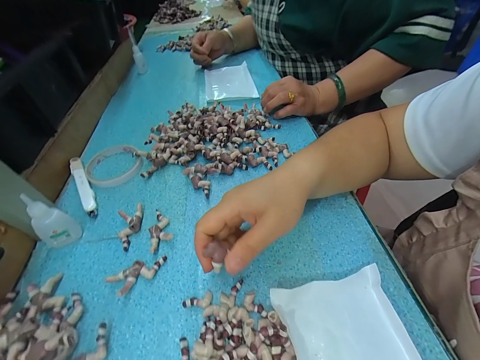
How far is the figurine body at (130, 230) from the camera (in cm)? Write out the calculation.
Edges: (140, 203), (124, 251)
True size parallel to the image plane ≈ 6.3 cm
Apparent size = √((140 - 124)² + (251 - 203)²) = 51 px
Focal length ≈ 220 px
Distance = focal length · true size / apparent size = 220 · 6.3 / 51 = 27.2 cm
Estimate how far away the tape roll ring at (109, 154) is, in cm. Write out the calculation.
Edges: (86, 166), (142, 166)
True size parallel to the image plane ≈ 9.1 cm
Apparent size = 142 - 86 = 56 px
Distance = focal length · true size / apparent size = 220 · 9.1 / 56 = 35.8 cm
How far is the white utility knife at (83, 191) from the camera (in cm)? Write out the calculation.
Edges: (73, 157), (95, 217)
True size parallel to the image plane ≈ 9.5 cm
Apparent size = √((95 - 73)² + (217 - 157)²) = 64 px
Distance = focal length · true size / apparent size = 220 · 9.5 / 64 = 32.7 cm
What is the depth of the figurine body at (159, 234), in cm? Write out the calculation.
Edges: (156, 209), (152, 253)
True size parallel to the image plane ≈ 5.5 cm
Apparent size = √((156 - 152)² + (253 - 209)²) = 44 px
Distance = focal length · true size / apparent size = 220 · 5.5 / 44 = 27.5 cm
